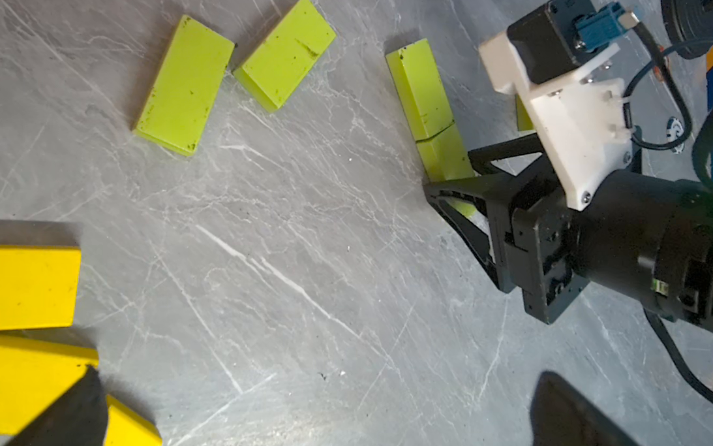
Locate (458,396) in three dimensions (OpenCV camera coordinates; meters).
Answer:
(0.070, 0.112, 0.341)

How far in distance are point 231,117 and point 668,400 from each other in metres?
0.543

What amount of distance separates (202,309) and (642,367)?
459mm

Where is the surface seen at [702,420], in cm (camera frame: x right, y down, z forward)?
(39.1, 20.4, 57.3)

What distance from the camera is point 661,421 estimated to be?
0.517m

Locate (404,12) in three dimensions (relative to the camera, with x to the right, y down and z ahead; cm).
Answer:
(3.4, -14.1, 29.9)

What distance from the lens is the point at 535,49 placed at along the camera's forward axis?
0.685 ft

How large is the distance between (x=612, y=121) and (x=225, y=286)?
21.7 centimetres

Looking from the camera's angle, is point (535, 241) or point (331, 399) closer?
point (535, 241)

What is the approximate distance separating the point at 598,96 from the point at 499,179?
0.068 metres

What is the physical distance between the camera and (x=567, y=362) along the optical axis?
418mm

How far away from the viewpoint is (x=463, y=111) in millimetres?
336

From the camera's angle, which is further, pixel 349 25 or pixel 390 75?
pixel 390 75

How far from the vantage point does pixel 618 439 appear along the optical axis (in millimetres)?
85

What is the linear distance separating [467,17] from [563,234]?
18.2 cm

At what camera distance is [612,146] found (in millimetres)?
238

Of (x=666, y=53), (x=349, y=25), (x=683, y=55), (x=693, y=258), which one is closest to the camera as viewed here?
(x=693, y=258)

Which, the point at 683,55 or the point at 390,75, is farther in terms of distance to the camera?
the point at 683,55

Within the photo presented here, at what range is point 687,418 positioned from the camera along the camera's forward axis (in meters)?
0.551

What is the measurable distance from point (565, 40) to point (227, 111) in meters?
0.171

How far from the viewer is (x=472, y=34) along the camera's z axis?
13.37 inches

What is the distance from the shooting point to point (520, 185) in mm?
251

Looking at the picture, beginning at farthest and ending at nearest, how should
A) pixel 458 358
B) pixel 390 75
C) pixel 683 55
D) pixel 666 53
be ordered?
pixel 683 55 > pixel 666 53 > pixel 458 358 > pixel 390 75
